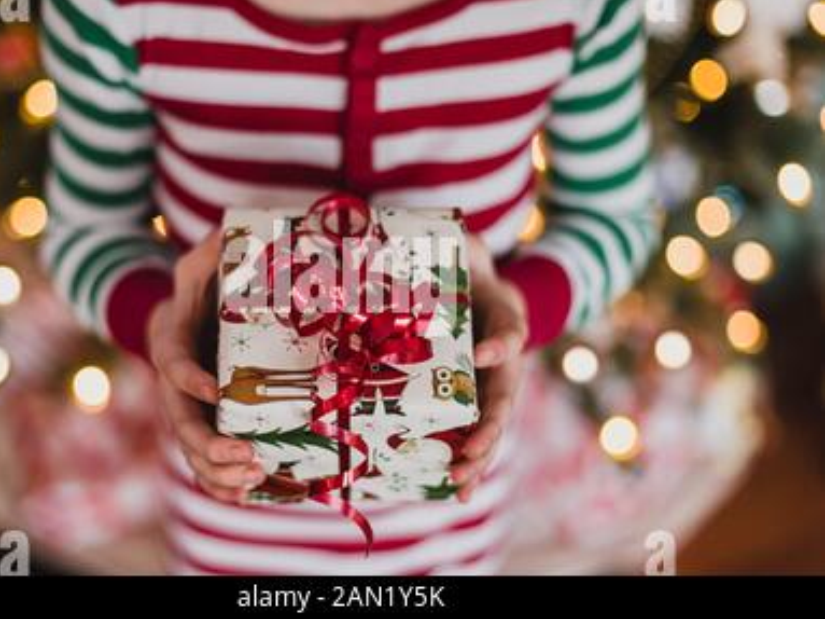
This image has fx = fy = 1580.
Q1. What is the depth value of the wrapped gift box?
Options: 1.72 m | 0.81 m | 3.66 m
A1. 0.81 m

Q2. Does a 0.2 m opening suffice to grasp the wrapped gift box across its width?
Options: No | Yes
A2. Yes

Q3. I'd like the real length of the red ribbon, please.
Options: 0.18 m | 0.29 m
A3. 0.18 m

Q4. Find the distance between the red ribbon and the camera.
Options: 0.81 m | 1.20 m
A4. 0.81 m

Q5. Before I do anything, I need to know how wide the red ribbon is.
Options: 0.05 m | 0.10 m
A5. 0.10 m

